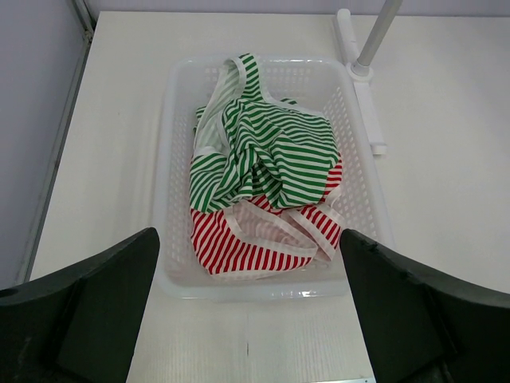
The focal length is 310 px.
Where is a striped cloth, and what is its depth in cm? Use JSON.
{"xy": [260, 145], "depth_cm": 39.1}
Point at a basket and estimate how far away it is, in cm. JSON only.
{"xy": [314, 81], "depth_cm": 48.8}
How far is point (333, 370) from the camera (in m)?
0.375
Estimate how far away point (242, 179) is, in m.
0.373
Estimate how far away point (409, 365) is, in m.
0.085
